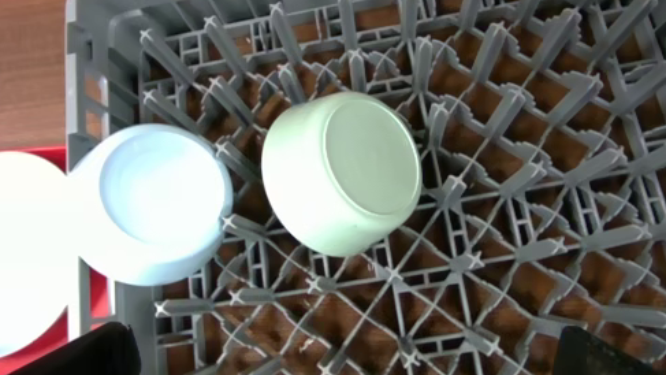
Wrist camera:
Query: Given the point at (142, 244) and the point at (159, 372), return the one closer to the camera.
(A) the point at (159, 372)
(B) the point at (142, 244)
Result: (B)
Query: How far is the point at (8, 126) from me, looking through this camera?
(A) 45.0 centimeters
(B) 23.9 centimeters
Result: (A)
Query: What distance is the point at (343, 259) from the camera at?
(A) 18.8 centimeters
(B) 36.6 centimeters
Result: (B)
Query: Distance of the point at (390, 19) from camera < 80 centimeters?
(A) Yes
(B) No
Result: (A)
Query: Distance of the point at (330, 356) from camera < 50 centimeters?
(A) Yes
(B) No
Result: (A)
